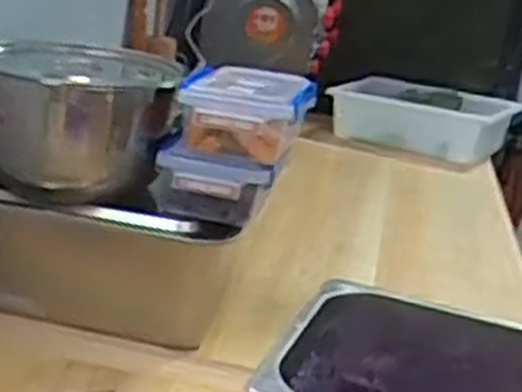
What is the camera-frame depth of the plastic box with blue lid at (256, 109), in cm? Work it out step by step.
Edges: (177, 99), (316, 99)
True size parallel to the image plane ≈ 17.4 cm
Apparent size = 316 - 177 = 139 px
Focal length ≈ 930 px
Depth = focal length · true size / apparent size = 930 · 17.4 / 139 = 116.4 cm
